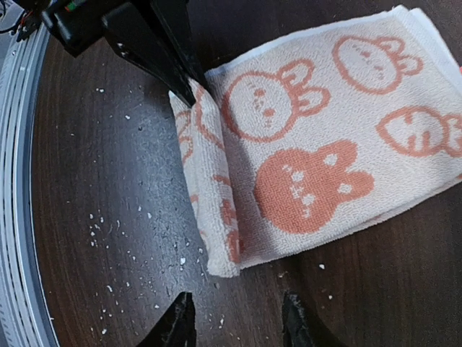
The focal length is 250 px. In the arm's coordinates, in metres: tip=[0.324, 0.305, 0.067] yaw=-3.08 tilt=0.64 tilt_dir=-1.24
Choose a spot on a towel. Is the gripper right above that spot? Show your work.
Towel: at (321, 134)
Spot straight below the gripper: (255, 275)
Error right in the image ≈ 0.043 m
Error up in the image ≈ 0.082 m
Image right, in the arm's axes = (cos(yaw), sin(yaw)) = (cos(-3.08), sin(-3.08)) = (-0.998, -0.062)
Image up, in the arm's axes = (-sin(yaw), cos(yaw)) = (0.062, -0.998)
Move = error right * image right + error up * image up = 0.043 * (-0.998, -0.062) + 0.082 * (0.062, -0.998) = (-0.038, -0.085) m
New position = tip + move = (0.324, 0.305) + (-0.038, -0.085) = (0.286, 0.220) m
Distance to move = sqrt((-0.038)^2 + (-0.085)^2) = 0.093 m
Lined up (within 0.02 m)? 0.093 >= 0.02, so no
